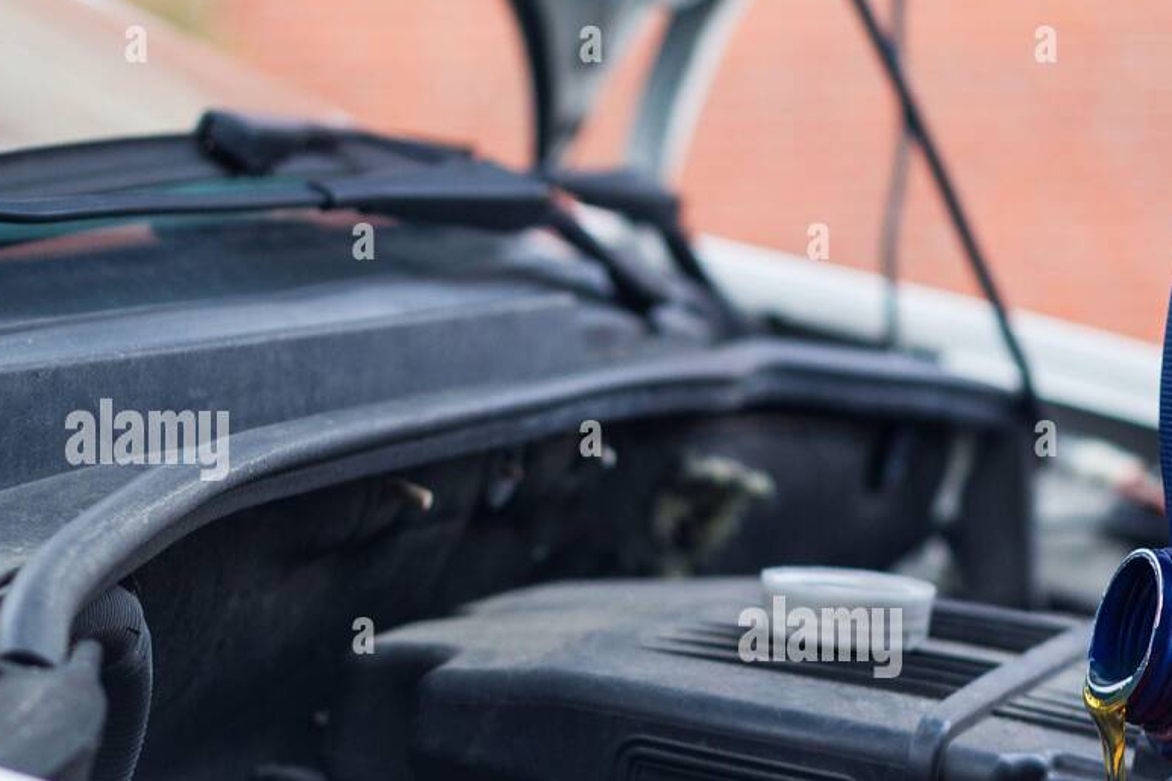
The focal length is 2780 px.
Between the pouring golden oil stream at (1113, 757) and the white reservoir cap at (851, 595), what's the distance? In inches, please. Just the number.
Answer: 8.3
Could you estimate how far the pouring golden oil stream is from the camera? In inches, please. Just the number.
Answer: 38.9
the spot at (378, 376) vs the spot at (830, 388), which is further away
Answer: spot at (830, 388)
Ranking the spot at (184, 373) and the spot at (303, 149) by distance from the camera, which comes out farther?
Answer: spot at (303, 149)
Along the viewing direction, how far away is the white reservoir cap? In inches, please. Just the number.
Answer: 46.0
